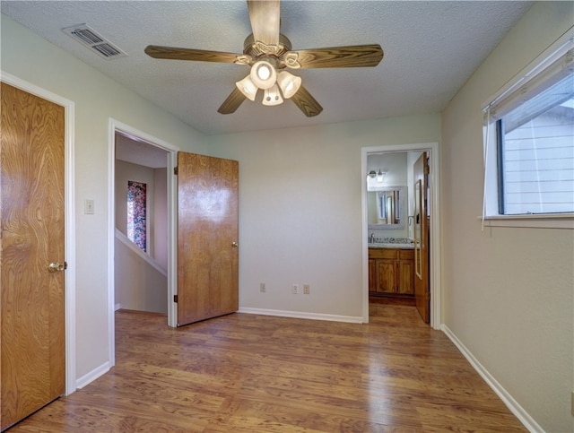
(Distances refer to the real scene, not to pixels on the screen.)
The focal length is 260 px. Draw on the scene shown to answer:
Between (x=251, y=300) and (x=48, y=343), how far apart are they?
208 cm

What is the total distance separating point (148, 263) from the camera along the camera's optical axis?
369 cm

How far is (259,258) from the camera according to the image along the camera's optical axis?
3.43m

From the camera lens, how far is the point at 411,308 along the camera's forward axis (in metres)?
3.56

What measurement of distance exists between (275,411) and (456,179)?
2.48m

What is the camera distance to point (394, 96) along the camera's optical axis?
2480 millimetres

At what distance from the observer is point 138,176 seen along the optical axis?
5219 millimetres

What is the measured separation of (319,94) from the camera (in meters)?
2.43

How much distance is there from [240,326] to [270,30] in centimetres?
282

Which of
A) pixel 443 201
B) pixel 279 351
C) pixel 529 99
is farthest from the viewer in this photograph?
pixel 443 201

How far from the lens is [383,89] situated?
7.68 feet

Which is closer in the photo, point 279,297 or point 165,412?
point 165,412

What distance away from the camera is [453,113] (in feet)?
8.29

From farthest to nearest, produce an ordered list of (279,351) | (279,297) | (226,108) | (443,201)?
(279,297), (443,201), (279,351), (226,108)

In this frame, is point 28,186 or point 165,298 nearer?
point 28,186

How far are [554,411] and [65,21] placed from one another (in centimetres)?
348

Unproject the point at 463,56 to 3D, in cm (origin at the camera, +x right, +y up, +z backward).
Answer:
(130, 117, -189)

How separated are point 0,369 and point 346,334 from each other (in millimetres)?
2633

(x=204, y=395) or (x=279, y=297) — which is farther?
(x=279, y=297)

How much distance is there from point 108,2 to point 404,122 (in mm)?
2821

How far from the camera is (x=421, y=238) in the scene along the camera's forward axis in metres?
3.26

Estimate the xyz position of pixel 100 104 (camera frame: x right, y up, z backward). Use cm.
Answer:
(-152, 91, -210)

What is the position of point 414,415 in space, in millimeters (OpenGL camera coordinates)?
(793, -1235, -1594)
